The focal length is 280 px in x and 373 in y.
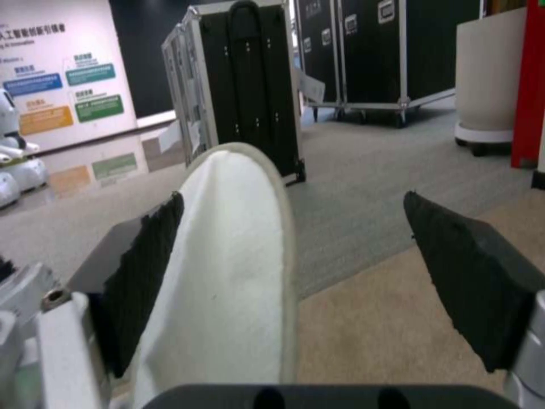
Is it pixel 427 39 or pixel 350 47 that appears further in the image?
pixel 350 47

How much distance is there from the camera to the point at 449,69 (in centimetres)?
196.6

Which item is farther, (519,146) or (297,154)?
(297,154)

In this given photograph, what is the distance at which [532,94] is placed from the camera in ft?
3.281

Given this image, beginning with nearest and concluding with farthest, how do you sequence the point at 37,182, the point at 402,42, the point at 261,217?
the point at 261,217
the point at 402,42
the point at 37,182

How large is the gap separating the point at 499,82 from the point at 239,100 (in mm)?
1096

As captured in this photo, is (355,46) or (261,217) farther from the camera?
(355,46)

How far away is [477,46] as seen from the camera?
3.685 ft

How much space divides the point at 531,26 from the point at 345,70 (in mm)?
1437

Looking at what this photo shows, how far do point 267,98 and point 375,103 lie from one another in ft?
3.576

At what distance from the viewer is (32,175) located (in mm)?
2777

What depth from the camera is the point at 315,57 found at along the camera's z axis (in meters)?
2.695

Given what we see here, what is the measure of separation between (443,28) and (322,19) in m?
1.014

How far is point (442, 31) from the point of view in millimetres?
1860

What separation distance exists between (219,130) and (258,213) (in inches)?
48.09

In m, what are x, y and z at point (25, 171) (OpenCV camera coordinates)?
(-2.483, -0.248, 2.716)

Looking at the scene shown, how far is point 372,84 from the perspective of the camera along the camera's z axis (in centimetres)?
205.4

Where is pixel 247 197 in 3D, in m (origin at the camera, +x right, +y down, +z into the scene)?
(-0.013, -0.003, 0.137)

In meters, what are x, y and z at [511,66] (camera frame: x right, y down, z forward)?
(0.935, -0.408, 1.069)

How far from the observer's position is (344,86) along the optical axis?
2.375m

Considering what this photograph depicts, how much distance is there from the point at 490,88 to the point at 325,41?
5.304ft

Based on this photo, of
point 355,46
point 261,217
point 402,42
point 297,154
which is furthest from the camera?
point 355,46

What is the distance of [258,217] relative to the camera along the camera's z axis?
0.438 ft
